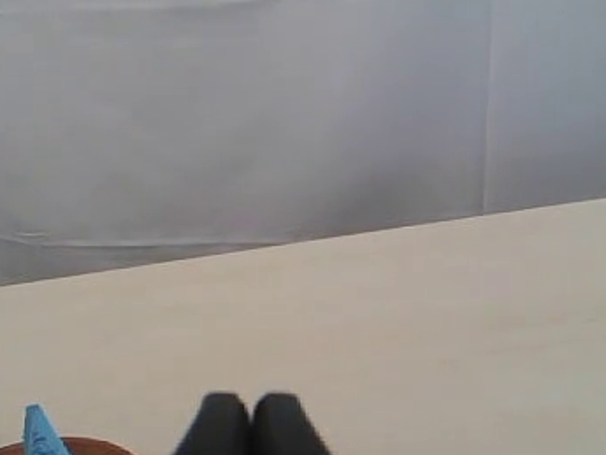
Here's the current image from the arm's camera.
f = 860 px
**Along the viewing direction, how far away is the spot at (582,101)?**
0.904 metres, roughly.

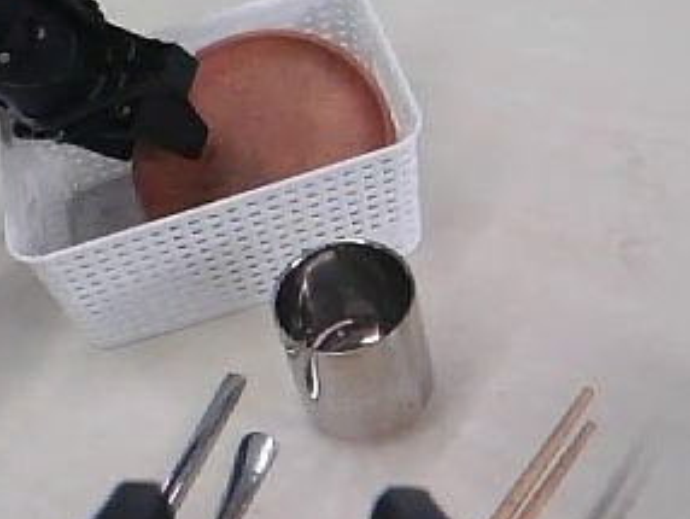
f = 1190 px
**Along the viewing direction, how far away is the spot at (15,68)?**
0.544 metres, roughly.

